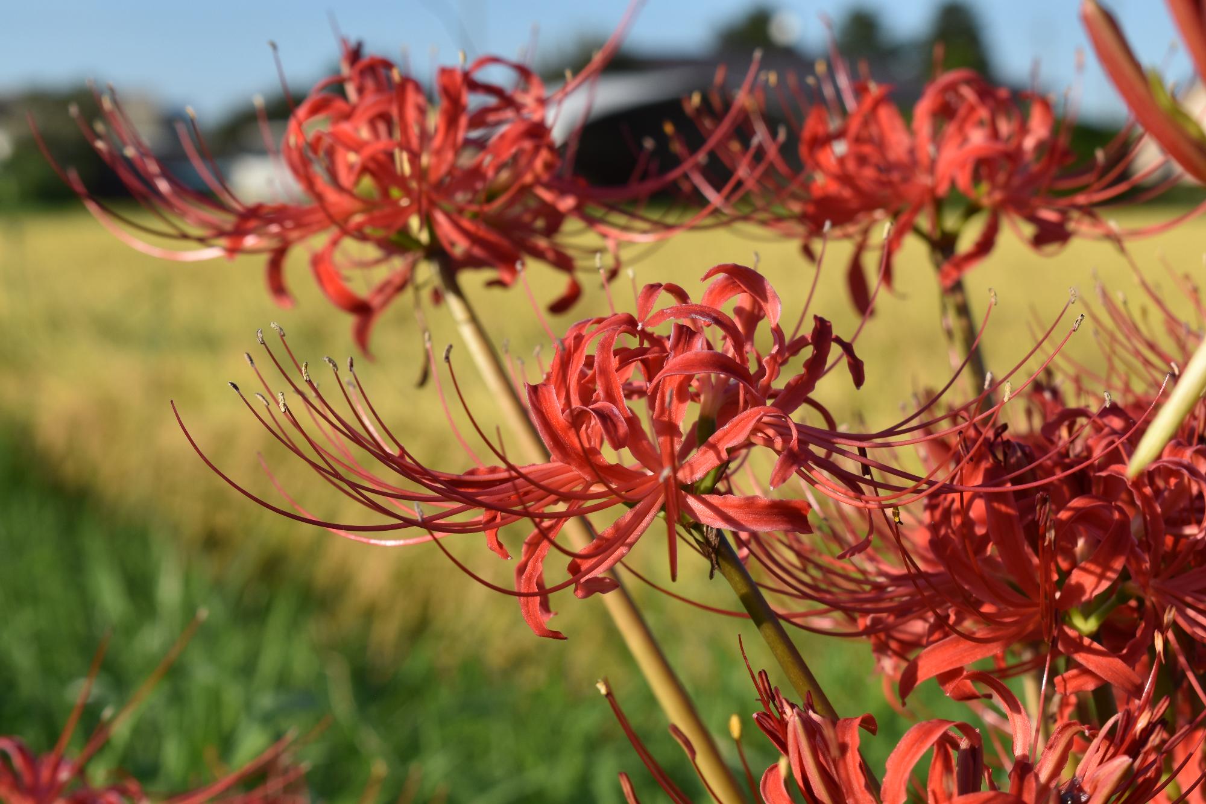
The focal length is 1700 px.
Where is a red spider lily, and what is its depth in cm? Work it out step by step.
Pixel: (626, 439)
Endpoints: (228, 482), (1030, 379)
Span in pixels = √((1030 - 228)² + (482 - 379)²) = 809 px
Physical span ≈ 18.5 cm
Distance from the camera = focal length × physical span / span in pixels = 1700 × 18.5 / 809 = 38.9 cm
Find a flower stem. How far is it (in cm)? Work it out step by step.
Pixel: (774, 633)
Endpoints: (711, 529), (878, 792)
Span in pixels = √((878 - 711)² + (792 - 529)²) = 312 px
Physical span ≈ 7.1 cm
Distance from the camera = focal length × physical span / span in pixels = 1700 × 7.1 / 312 = 38.7 cm
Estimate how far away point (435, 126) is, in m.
0.429
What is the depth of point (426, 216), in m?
0.426
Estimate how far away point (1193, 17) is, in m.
0.366
